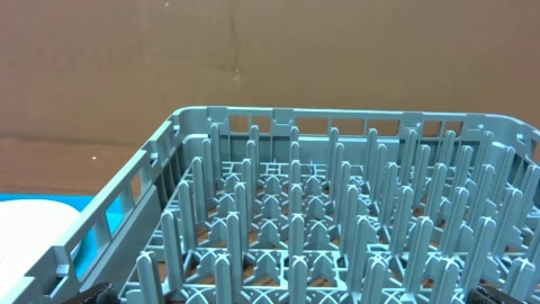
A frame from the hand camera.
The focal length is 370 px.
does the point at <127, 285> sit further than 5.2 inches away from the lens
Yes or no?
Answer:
Yes
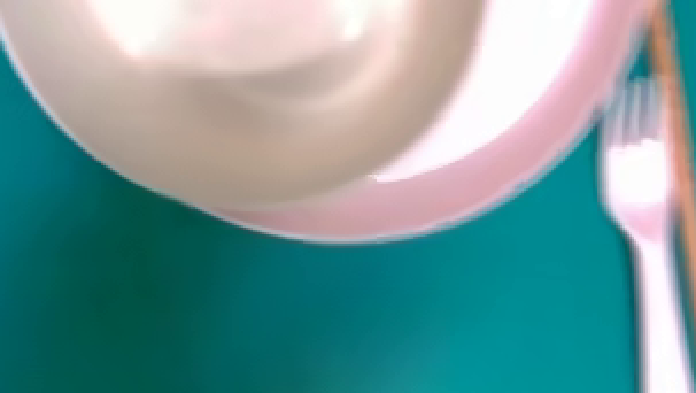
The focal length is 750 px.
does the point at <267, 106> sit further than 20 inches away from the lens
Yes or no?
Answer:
No
